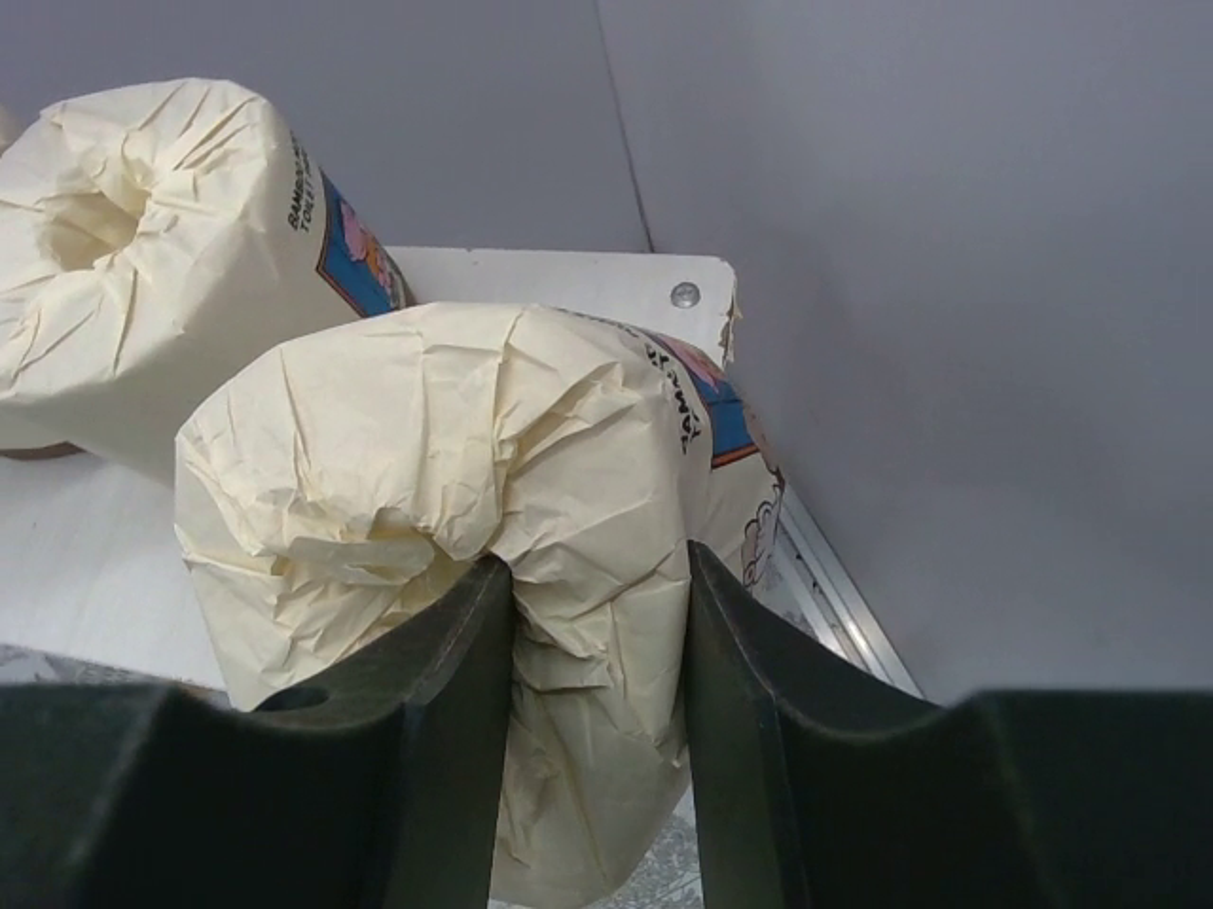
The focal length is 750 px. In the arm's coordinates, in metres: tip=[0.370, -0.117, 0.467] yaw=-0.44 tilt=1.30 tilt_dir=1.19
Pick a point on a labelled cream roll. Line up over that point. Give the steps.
Labelled cream roll: pixel (179, 237)
Where the gripper would land: (600, 558)
Error right in the image ~ -0.116 m
Error up in the image ~ 0.094 m
Image right, in the arm's axes = (cos(yaw), sin(yaw)) = (cos(-0.44), sin(-0.44)) = (0.905, -0.426)
Image up, in the arm's axes = (-sin(yaw), cos(yaw)) = (0.426, 0.905)
Move = error right * image right + error up * image up = -0.116 * (0.905, -0.426) + 0.094 * (0.426, 0.905) = (-0.065, 0.134) m
Target = tip + move = (0.370, -0.117) + (-0.065, 0.134) = (0.305, 0.017) m
Distance to move = sqrt((-0.065)**2 + 0.134**2) = 0.149 m
Lined up before the move (within 0.02 m)? 0.149 >= 0.02, so no
